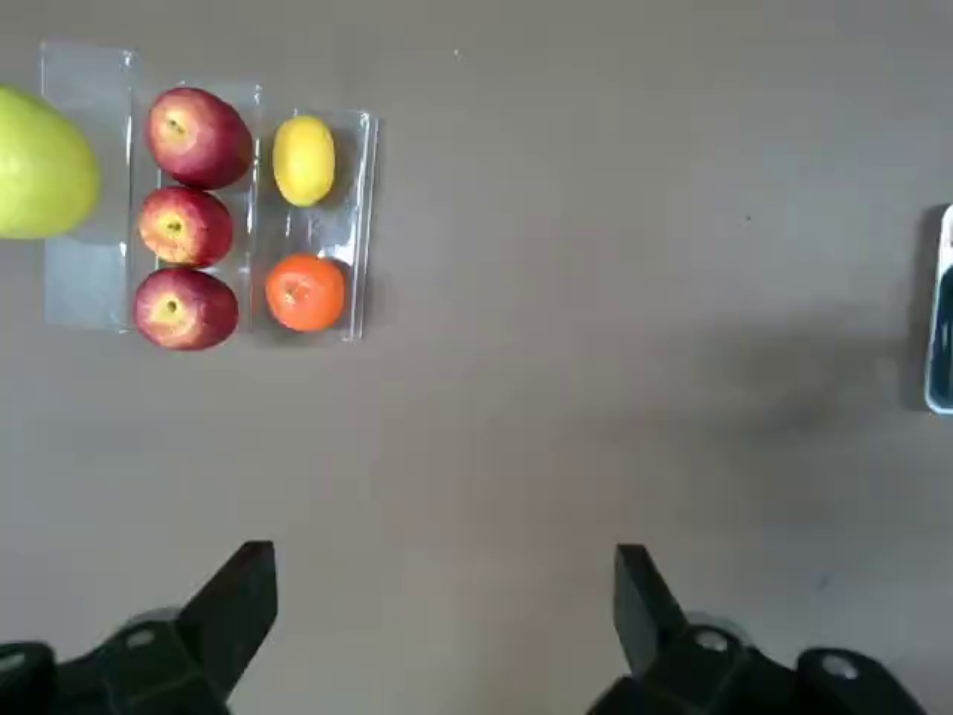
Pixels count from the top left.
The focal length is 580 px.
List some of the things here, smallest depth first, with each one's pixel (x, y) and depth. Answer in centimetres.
1. red apple: [194, 134]; 46.3 cm
2. red apple: [180, 225]; 48.9 cm
3. red apple: [176, 307]; 49.4 cm
4. clear plastic tray: [93, 273]; 50.1 cm
5. yellow lemon: [304, 146]; 53.1 cm

